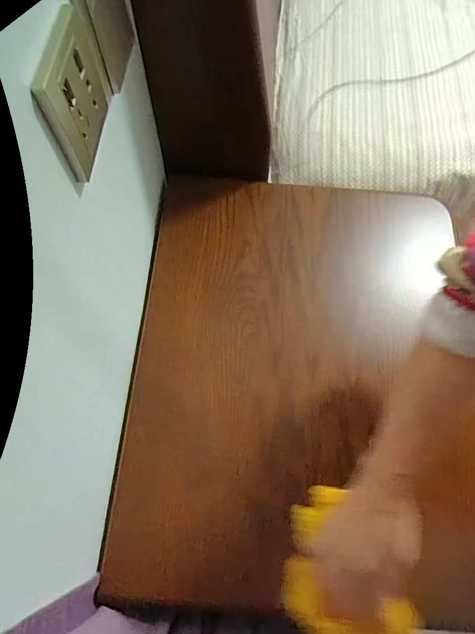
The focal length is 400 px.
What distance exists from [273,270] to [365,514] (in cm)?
32.8

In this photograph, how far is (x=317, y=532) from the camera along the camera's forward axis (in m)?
0.43

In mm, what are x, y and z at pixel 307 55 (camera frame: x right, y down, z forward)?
(144, -531, 811)

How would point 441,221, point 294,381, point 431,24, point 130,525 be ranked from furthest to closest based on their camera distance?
point 431,24 > point 441,221 > point 294,381 > point 130,525

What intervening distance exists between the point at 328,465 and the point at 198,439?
15.8 centimetres

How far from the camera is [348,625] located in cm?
39.7

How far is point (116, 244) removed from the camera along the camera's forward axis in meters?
0.68

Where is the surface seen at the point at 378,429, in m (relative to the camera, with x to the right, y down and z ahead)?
(0.171, 0.136, 0.487)

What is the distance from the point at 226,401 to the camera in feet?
1.66

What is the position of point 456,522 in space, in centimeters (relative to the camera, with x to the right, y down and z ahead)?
(23.3, 21.8, 42.8)

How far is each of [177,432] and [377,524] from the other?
0.24m

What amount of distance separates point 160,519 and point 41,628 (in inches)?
6.63

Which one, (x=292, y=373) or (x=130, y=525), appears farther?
(x=292, y=373)

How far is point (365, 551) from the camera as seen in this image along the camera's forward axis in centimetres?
39.2

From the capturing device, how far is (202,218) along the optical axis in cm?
59.8

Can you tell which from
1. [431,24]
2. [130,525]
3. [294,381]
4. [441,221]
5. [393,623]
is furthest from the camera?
[431,24]

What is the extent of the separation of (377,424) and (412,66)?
94.4 cm

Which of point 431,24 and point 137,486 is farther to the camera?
point 431,24

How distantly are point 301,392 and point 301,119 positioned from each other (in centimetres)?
55.0

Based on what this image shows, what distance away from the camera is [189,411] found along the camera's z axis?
499mm

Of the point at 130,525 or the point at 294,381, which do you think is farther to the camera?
the point at 294,381

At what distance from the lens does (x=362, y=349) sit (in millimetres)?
552

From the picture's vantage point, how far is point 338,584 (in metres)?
0.39
